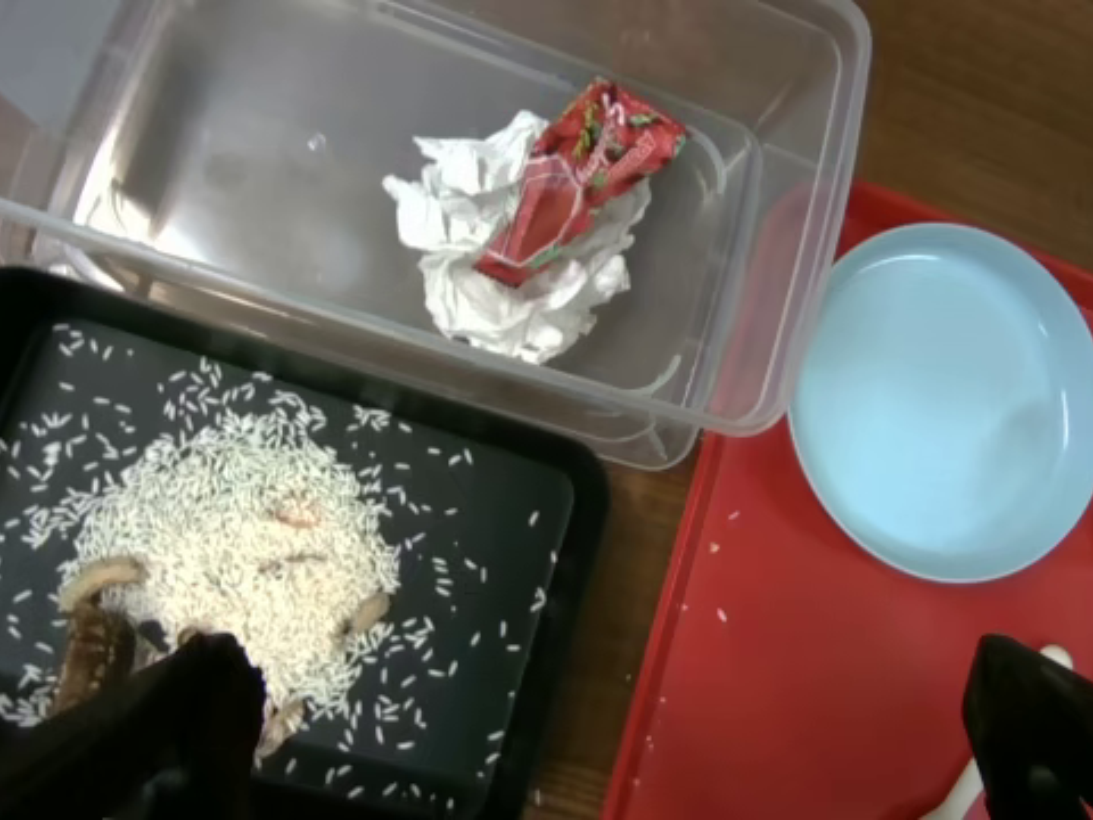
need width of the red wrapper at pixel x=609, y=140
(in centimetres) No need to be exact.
It's about 4 centimeters across.
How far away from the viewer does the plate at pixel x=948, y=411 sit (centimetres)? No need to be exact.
The camera is 39 centimeters from the plate at pixel x=948, y=411.
